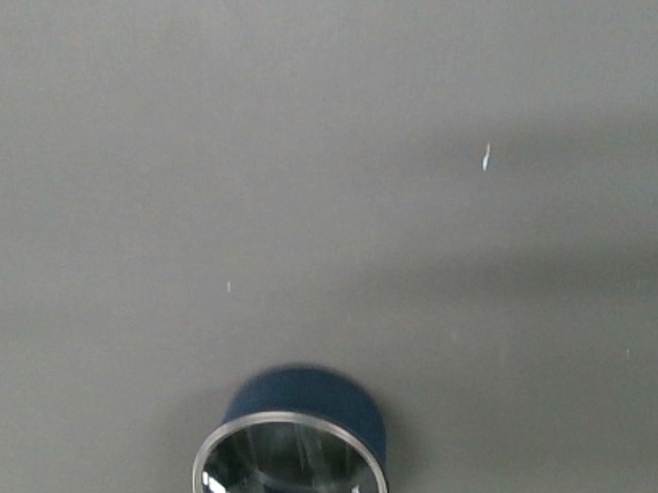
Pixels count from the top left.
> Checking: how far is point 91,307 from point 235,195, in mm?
Around 184 mm, point to point.
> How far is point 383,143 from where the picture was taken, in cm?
Its depth is about 49.5 cm.
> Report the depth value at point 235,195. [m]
Maybe 0.523 m.
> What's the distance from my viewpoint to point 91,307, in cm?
I'd estimate 57.8 cm.
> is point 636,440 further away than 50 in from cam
No
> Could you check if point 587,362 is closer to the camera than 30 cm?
No
